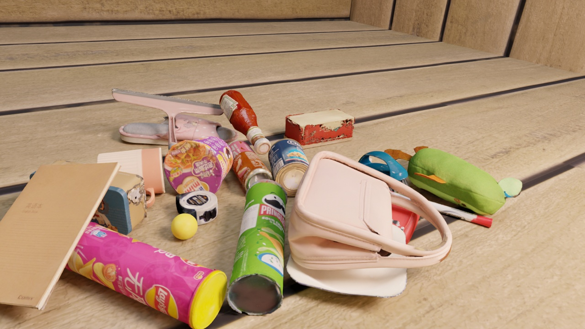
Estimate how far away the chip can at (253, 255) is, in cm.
61.2
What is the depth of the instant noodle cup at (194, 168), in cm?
78.4
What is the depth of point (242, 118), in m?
0.88
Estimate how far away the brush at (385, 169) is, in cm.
80.9
